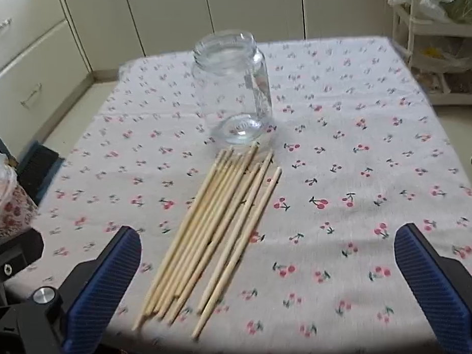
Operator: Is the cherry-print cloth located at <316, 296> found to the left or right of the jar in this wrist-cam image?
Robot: Right
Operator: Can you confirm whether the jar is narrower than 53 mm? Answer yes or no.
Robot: No
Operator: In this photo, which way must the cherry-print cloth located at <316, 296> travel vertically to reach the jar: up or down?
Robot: Up
